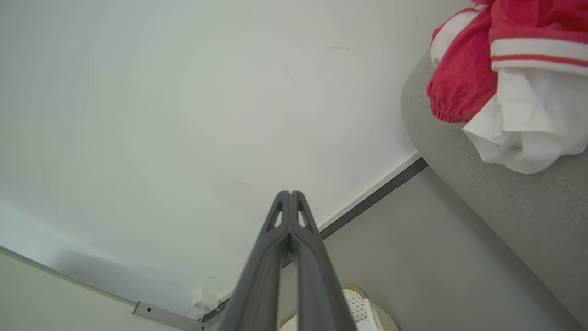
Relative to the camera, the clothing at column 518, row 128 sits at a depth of 6 inches.
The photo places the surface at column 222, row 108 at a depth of 21 inches.
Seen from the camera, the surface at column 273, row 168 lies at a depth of 25 inches.
